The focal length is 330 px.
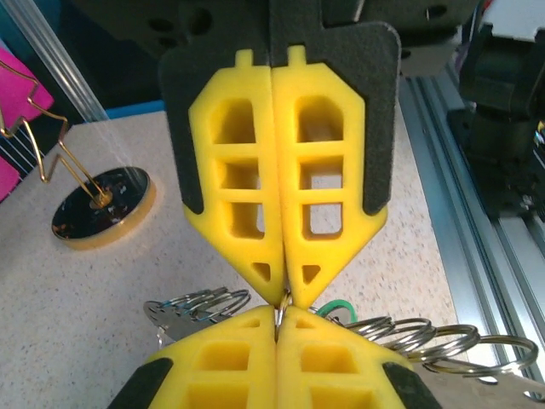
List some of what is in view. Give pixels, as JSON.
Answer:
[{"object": "small green tag", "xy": [336, 306]}]

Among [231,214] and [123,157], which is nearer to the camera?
[231,214]

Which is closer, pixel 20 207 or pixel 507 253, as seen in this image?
pixel 507 253

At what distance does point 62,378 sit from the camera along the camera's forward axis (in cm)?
32.9

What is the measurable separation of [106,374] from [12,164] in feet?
1.700

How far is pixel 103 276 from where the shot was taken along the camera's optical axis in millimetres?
413

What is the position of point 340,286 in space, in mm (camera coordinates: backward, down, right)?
(-329, 82, 67)

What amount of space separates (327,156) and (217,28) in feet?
0.123

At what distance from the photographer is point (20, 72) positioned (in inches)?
15.96

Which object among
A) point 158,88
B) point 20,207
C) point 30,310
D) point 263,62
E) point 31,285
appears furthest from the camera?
point 158,88

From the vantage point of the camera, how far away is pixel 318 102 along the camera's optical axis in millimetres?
74

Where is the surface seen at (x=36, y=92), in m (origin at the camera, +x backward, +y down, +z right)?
(-0.446, -0.152, -0.321)

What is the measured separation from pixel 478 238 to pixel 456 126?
0.183 meters

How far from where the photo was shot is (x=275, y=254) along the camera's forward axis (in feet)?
0.277

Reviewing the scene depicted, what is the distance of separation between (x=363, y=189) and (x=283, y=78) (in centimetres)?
3.0

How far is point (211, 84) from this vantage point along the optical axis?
75 millimetres

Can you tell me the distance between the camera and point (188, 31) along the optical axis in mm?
76

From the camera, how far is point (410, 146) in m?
0.449
